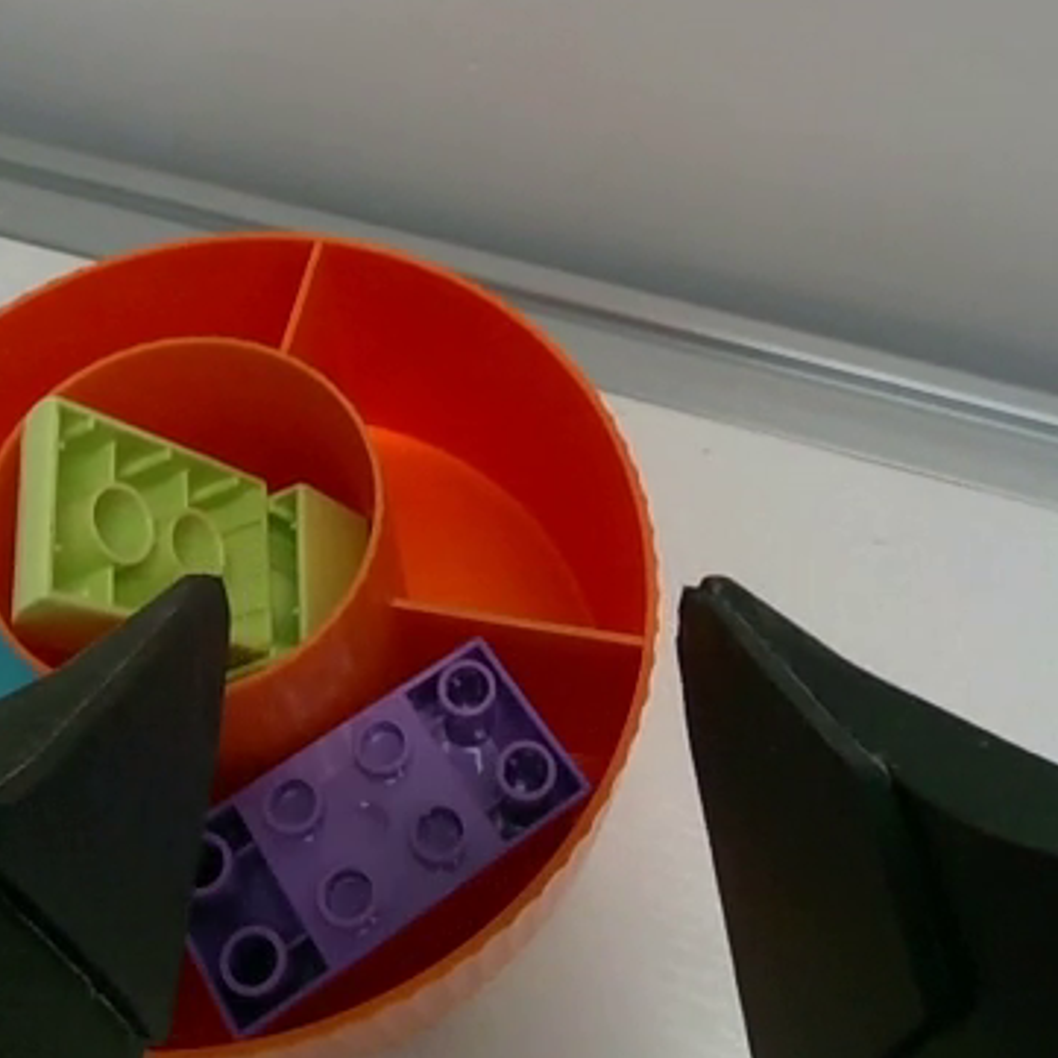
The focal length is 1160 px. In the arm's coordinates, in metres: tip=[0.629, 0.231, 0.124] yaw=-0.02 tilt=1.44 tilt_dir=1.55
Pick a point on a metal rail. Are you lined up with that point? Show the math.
Metal rail: pixel (924, 411)
Going straight down, the gripper lands at: (465, 711)
Offset right in the picture ≈ 0.133 m
Offset up in the picture ≈ 0.129 m
Picture right, in the arm's axes = (cos(yaw), sin(yaw)) = (cos(-0.02), sin(-0.02)) = (1.000, -0.020)
Picture up, in the arm's axes = (-sin(yaw), cos(yaw)) = (0.020, 1.000)
Move = offset right × picture right + offset up × picture up = 0.133 × (1.000, -0.020) + 0.129 × (0.020, 1.000) = (0.136, 0.126) m
Target = tip + move = (0.629, 0.231) + (0.136, 0.126) = (0.765, 0.357) m
Distance to move = √(0.136² + 0.126²) = 0.185 m
Lined up (within 0.02 m)? 0.185 ≥ 0.02, so no
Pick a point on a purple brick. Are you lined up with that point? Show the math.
Purple brick: pixel (382, 830)
Going straight down, the gripper lands at: (465, 711)
Offset right in the picture ≈ -0.013 m
Offset up in the picture ≈ -0.018 m
Picture right, in the arm's axes = (cos(yaw), sin(yaw)) = (cos(-0.02), sin(-0.02)) = (1.000, -0.020)
Picture up, in the arm's axes = (-sin(yaw), cos(yaw)) = (0.020, 1.000)
Move = offset right × picture right + offset up × picture up = -0.013 × (1.000, -0.020) + (-0.018) × (0.020, 1.000) = (-0.013, -0.018) m
Target = tip + move = (0.629, 0.231) + (-0.013, -0.018) = (0.616, 0.213) m
Distance to move = √((-0.013)² + (-0.018)²) = 0.022 m
Lined up (within 0.02 m)? 0.022 ≥ 0.02, so no
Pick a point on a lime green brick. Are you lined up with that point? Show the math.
Lime green brick: pixel (148, 529)
Going straight down, the gripper lands at: (465, 711)
Offset right in the picture ≈ -0.048 m
Offset up in the picture ≈ 0.024 m
Picture right, in the arm's axes = (cos(yaw), sin(yaw)) = (cos(-0.02), sin(-0.02)) = (1.000, -0.020)
Picture up, in the arm's axes = (-sin(yaw), cos(yaw)) = (0.020, 1.000)
Move = offset right × picture right + offset up × picture up = -0.048 × (1.000, -0.020) + 0.024 × (0.020, 1.000) = (-0.048, 0.025) m
Target = tip + move = (0.629, 0.231) + (-0.048, 0.025) = (0.581, 0.256) m
Distance to move = √((-0.048)² + 0.025²) = 0.054 m
Lined up (within 0.02 m)? 0.054 ≥ 0.02, so no
